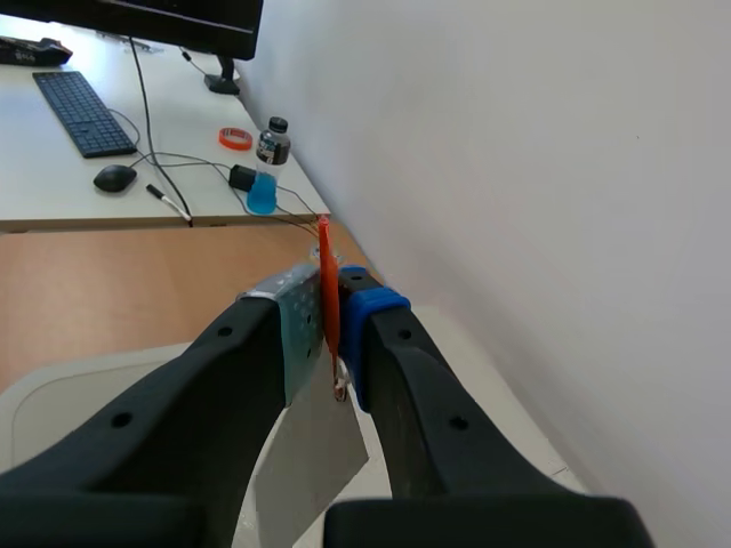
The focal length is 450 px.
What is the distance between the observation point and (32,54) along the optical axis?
1.193 metres

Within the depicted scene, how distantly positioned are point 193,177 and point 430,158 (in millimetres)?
582

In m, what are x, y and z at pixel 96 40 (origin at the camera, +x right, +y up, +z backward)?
(-0.898, 0.754, -1.437)

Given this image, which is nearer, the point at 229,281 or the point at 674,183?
the point at 674,183

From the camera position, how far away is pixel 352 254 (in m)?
1.067

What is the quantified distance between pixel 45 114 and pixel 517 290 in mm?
1148

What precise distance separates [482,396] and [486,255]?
0.268 m

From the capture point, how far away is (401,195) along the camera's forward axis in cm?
92.6

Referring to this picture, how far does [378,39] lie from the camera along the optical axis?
3.056ft

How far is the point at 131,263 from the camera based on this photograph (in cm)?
82.4

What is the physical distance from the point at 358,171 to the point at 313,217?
6.63 inches

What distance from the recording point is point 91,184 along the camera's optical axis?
3.057 feet

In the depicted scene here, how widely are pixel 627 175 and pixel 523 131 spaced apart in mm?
174

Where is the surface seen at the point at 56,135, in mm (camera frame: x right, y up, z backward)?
(-725, 313, -1014)

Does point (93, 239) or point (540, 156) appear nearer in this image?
point (540, 156)

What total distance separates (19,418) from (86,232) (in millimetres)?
563

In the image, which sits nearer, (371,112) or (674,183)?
(674,183)

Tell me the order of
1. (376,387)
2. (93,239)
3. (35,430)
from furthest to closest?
1. (93,239)
2. (35,430)
3. (376,387)

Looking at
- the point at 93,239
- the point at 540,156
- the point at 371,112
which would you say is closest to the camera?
the point at 540,156

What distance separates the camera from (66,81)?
116.7 centimetres

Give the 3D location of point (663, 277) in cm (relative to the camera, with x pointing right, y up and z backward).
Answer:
(34.6, -0.8, -52.6)

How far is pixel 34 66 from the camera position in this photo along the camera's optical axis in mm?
1204

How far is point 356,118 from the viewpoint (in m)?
1.029
